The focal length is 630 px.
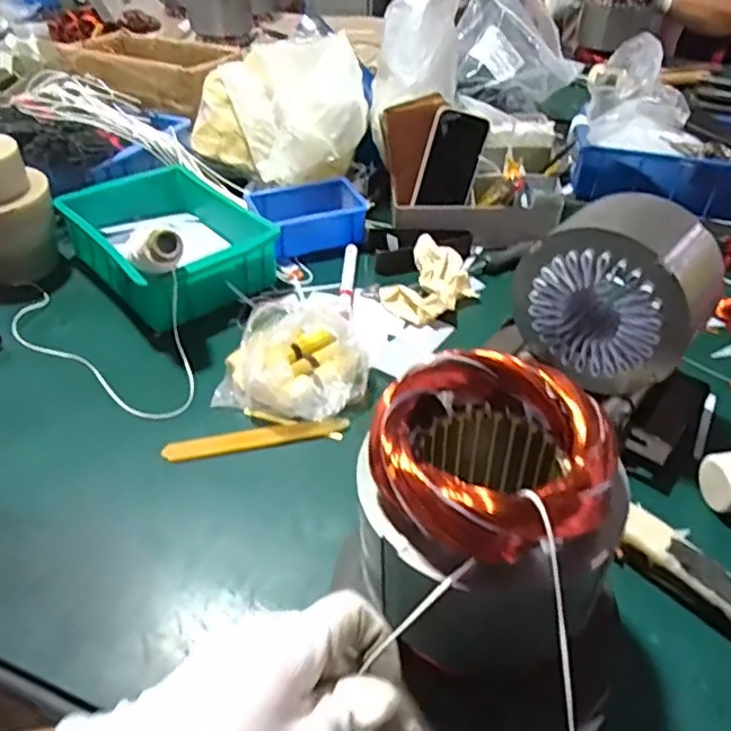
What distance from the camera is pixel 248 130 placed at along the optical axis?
0.87 metres

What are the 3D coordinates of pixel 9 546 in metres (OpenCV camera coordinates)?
(-0.284, 0.144, 0.504)

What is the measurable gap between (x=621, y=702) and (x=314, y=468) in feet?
0.93

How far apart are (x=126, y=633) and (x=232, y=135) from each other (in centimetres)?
66.8

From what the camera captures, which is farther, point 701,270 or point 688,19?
point 688,19

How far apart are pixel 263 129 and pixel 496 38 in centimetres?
51.9

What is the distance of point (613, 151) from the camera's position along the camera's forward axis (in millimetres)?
923

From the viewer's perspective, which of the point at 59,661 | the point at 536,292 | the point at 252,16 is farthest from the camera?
the point at 252,16

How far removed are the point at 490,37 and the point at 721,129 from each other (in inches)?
16.42

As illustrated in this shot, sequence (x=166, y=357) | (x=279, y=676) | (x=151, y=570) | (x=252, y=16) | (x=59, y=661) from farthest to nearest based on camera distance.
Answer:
(x=252, y=16), (x=166, y=357), (x=151, y=570), (x=59, y=661), (x=279, y=676)

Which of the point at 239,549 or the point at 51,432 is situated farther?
the point at 51,432

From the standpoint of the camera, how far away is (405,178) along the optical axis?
2.656 feet

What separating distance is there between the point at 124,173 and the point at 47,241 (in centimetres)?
15.0

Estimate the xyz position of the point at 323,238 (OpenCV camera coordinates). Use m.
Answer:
(-0.054, -0.163, 0.810)

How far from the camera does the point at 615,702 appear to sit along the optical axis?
1.307 ft

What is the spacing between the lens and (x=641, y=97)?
953 mm

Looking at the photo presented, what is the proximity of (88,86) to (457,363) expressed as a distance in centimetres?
87.3

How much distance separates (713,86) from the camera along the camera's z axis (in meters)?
1.26

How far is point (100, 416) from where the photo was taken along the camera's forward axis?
58.7cm

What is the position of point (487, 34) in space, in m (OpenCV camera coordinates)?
(0.216, -0.585, 1.116)

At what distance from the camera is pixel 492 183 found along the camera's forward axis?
83.3 cm

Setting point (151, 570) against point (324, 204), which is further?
point (324, 204)

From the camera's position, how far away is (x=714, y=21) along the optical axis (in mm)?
1631
